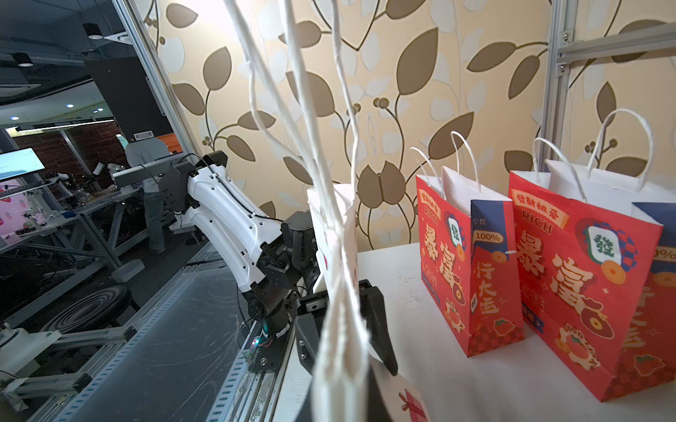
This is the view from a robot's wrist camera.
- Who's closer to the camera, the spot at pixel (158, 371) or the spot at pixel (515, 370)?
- The spot at pixel (515, 370).
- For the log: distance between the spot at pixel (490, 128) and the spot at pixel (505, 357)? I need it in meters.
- 0.529 meters.
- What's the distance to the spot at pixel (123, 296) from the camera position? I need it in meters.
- 1.228 meters.
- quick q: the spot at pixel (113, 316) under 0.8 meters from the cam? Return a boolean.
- False
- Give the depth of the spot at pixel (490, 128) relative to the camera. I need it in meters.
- 0.659 meters.
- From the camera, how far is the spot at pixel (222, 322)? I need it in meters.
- 0.650 meters.
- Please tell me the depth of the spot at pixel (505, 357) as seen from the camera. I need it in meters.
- 0.405 meters.
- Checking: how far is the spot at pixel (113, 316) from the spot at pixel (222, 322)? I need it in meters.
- 0.962 meters.
